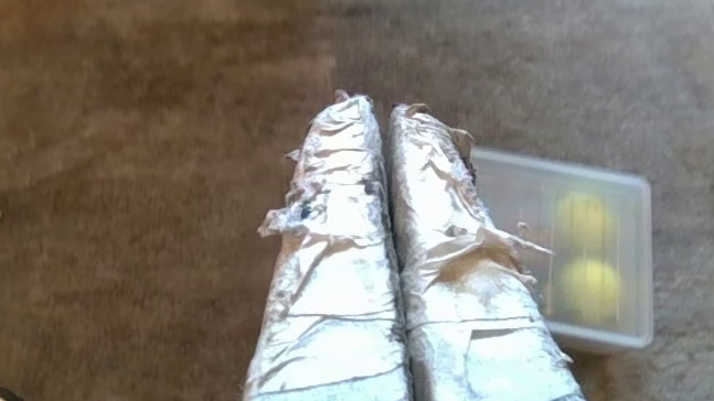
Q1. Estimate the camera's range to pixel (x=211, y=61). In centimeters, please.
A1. 90.4

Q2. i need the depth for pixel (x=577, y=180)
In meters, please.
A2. 0.783

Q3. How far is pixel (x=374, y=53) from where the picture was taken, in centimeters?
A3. 92.2

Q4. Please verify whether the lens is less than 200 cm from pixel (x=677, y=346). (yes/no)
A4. Yes

